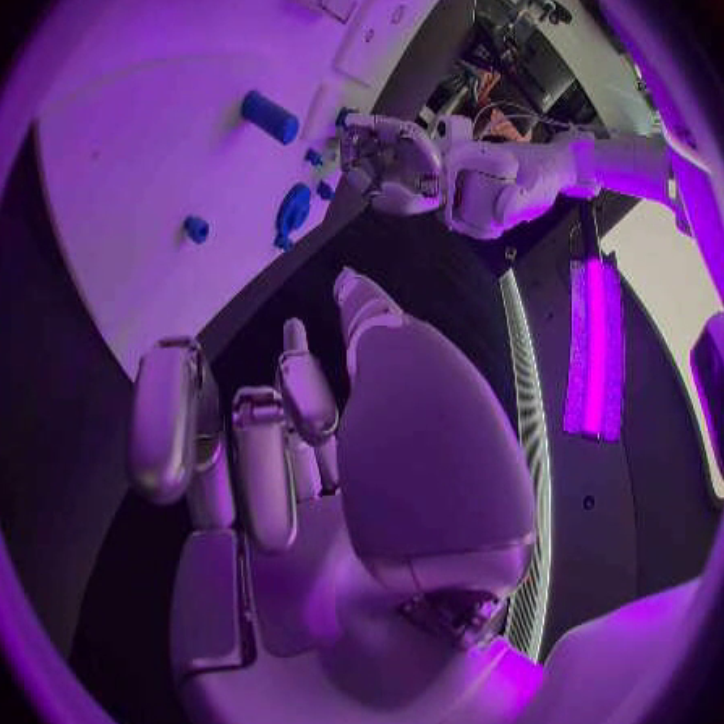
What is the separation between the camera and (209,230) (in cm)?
13.8

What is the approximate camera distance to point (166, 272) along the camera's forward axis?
0.368 feet

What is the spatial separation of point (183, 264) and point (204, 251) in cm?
2.4

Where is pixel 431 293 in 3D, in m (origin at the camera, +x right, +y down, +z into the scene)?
(0.455, -0.356, 1.366)

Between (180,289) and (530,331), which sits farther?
(530,331)

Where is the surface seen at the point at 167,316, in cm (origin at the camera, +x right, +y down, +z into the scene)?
(-16.3, -3.1, 13.9)

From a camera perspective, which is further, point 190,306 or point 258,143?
point 190,306

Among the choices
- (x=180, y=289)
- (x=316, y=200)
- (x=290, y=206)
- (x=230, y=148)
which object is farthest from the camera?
(x=316, y=200)

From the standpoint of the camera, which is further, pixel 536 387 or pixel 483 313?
pixel 483 313

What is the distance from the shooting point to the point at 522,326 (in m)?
1.706

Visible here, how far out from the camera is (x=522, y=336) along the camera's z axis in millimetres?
1660

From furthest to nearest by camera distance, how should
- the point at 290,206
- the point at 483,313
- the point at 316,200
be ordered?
the point at 483,313 > the point at 316,200 > the point at 290,206

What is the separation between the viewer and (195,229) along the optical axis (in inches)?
4.18

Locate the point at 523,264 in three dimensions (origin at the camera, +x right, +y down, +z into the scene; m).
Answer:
(1.883, -0.906, 2.049)

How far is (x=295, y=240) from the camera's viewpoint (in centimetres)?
35.2

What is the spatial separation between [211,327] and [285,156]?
0.645 feet

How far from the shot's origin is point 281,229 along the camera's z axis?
255 mm

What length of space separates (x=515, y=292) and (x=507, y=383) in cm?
103.9

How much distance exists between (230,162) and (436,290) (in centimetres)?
145.9

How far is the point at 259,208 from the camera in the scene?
7.60 inches

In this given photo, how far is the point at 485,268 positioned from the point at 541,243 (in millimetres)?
794

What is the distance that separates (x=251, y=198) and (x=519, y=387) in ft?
6.126

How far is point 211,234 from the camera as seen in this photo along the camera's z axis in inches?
5.60
